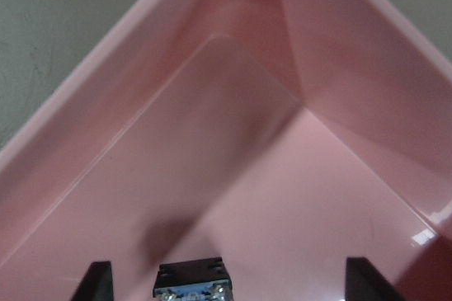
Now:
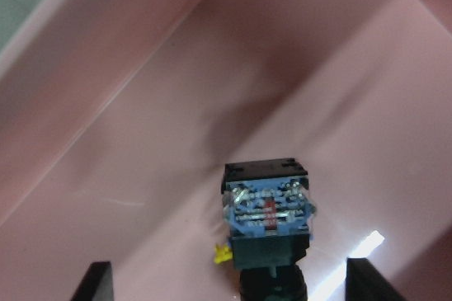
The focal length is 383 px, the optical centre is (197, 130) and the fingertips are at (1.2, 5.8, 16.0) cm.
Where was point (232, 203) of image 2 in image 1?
out of view
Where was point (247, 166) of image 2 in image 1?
[177, 269]
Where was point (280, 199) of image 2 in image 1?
out of view
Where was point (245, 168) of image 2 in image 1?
[175, 272]
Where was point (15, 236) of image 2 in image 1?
out of view
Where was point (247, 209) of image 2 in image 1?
out of view
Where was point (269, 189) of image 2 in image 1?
[194, 293]
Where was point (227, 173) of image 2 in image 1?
[158, 277]
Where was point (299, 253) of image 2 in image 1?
out of view
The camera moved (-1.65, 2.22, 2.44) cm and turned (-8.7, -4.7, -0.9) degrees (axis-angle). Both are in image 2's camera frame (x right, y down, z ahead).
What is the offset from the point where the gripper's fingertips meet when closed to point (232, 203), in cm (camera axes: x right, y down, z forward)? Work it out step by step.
Same point in image 1: out of view, so can't triangulate
Depth by eye ≈ 15.2 cm
Right of the camera = (x - centre x) · depth / focal length = (232 - 197) · 15.2 / 383 = 1.4 cm
Down from the camera = (y - centre y) · depth / focal length = (203 - 130) · 15.2 / 383 = 2.9 cm
Offset = (right, down, depth) - fingertips = (1.4, 2.9, 15.2) - (1.2, 5.8, 16.0) = (0.2, -2.9, -0.8) cm
Would the fingertips close on that exact spot? no
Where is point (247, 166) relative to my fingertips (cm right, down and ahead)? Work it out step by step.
Same point in image 1: (177, 269)
Lens distortion: small
With the camera's turn undone = (177, 269) rotated by (8.7, 4.7, 0.9) degrees = (207, 206)
Shift in x = 207 - 247 = -40 px
Pixels from centre = 207 - 197 = 10 px
Depth = (focal length · move right - pixels from centre · move ahead) / shift = (383 · (-1.65) - 10 · 2.44) / (-40) = (-631.95 - 24.4) / (-40) = -656.35 / (-40) = 16.4 cm
Right of the camera = (x - centre x) · depth / focal length = (247 - 197) · 16.4 / 383 = 2.1 cm
Down from the camera = (y - centre y) · depth / focal length = (166 - 130) · 16.4 / 383 = 1.5 cm
Offset = (right, down, depth) - fingertips = (2.1, 1.5, 16.4) - (1.2, 5.8, 16.0) = (0.9, -4.3, 0.4) cm
Would the fingertips close on that exact spot? no
